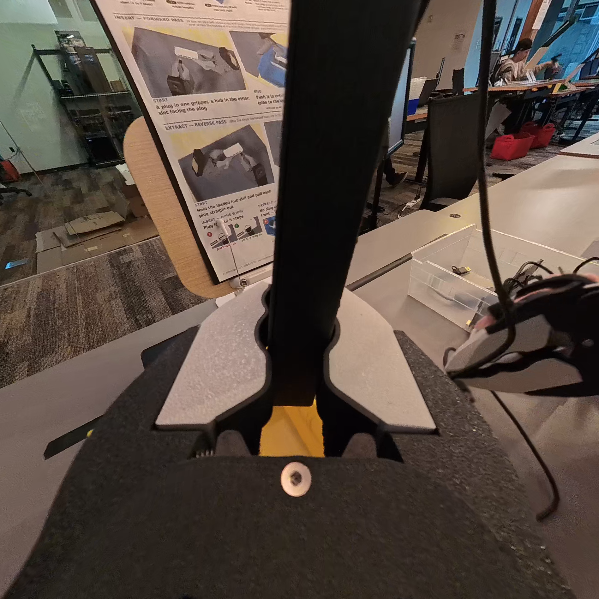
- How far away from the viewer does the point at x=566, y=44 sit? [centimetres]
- Approximately 419.1 centimetres.
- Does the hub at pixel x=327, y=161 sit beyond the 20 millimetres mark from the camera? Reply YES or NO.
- YES.
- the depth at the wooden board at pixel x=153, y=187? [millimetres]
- It's about 313 millimetres away.
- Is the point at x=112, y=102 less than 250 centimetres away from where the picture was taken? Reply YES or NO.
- NO.
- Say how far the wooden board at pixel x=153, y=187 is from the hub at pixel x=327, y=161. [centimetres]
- roughly 33.7 centimetres
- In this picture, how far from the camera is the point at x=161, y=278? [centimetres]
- Looks like 195.5 centimetres.
